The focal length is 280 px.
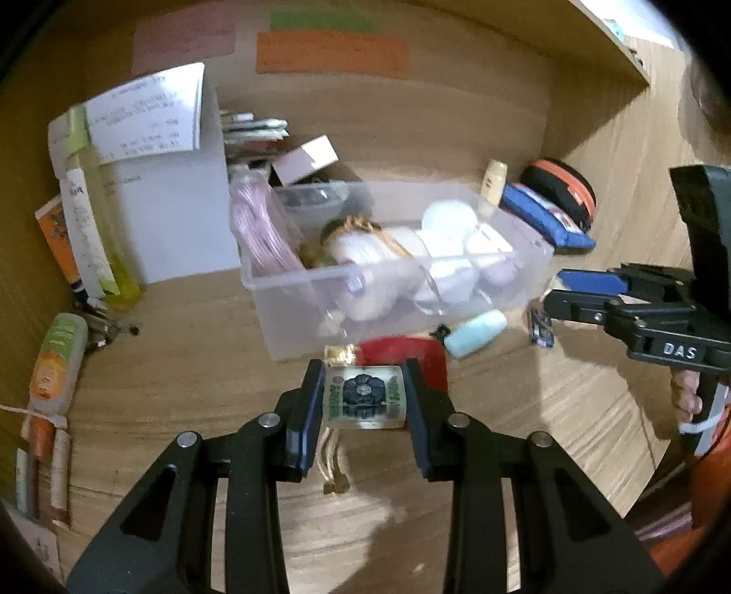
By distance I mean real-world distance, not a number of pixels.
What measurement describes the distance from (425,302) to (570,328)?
0.192m

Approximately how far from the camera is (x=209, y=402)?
6.57 inches

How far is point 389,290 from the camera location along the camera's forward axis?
0.605 feet

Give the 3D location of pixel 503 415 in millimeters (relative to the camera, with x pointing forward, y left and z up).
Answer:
(176, -102, -89)

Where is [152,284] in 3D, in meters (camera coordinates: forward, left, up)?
(0.257, 0.247, 0.013)

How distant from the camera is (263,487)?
0.048 metres

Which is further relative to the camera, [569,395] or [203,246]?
[203,246]

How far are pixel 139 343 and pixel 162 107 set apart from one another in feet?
0.667

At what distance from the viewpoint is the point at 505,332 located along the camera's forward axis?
0.242 meters

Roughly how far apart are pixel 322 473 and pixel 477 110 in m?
0.519

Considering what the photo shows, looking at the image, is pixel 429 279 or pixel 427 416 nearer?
pixel 427 416

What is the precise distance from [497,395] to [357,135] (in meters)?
0.366

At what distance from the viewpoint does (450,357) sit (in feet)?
0.715

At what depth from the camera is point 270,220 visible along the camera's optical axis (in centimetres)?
15.9

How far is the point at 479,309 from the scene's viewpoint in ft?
0.807

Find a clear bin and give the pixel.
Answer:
[393,293]

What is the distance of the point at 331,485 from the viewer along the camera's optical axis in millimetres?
136
